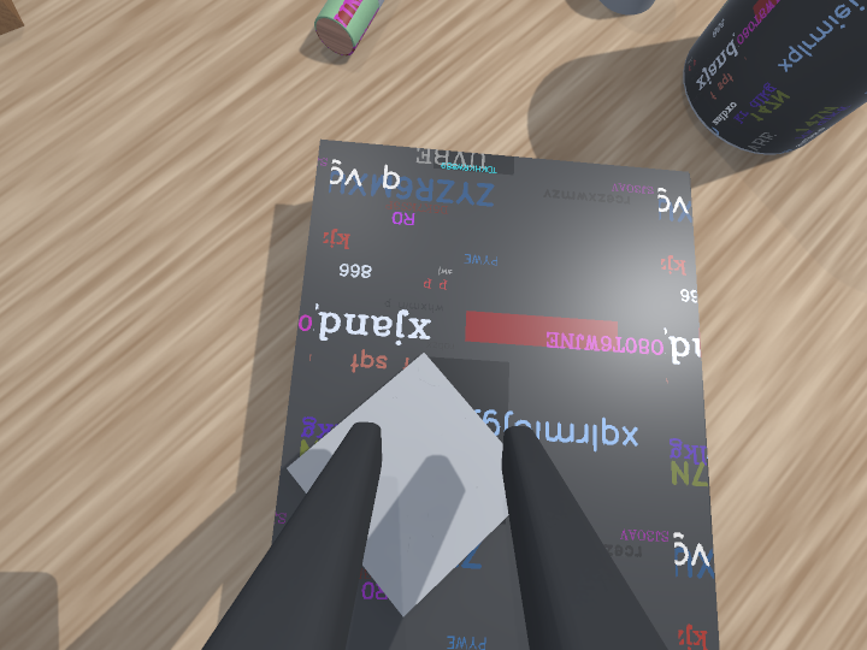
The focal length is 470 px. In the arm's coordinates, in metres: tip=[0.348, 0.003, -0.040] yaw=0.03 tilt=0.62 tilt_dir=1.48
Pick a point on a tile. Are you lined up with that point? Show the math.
Tile: pixel (422, 480)
Going straight down, the gripper lands at: (436, 443)
Gap right in the picture ≈ -0.003 m
Gap up in the picture ≈ -0.011 m
Picture right, in the arm's axes = (cos(yaw), sin(yaw)) = (cos(0.03), sin(0.03)) = (1.000, 0.030)
Picture up, in the arm's axes = (-sin(yaw), cos(yaw)) = (-0.030, 1.000)
Move = gap right × picture right + gap up × picture up = -0.003 × (1.000, 0.030) + (-0.011) × (-0.030, 1.000) = (-0.003, -0.011) m
New position = tip + move = (0.348, 0.003) + (-0.003, -0.011) = (0.345, -0.008) m
Length of the move = √((-0.003)² + (-0.011)²) = 0.011 m
Lined up (within 0.02 m)? 0.011 < 0.02, so yes
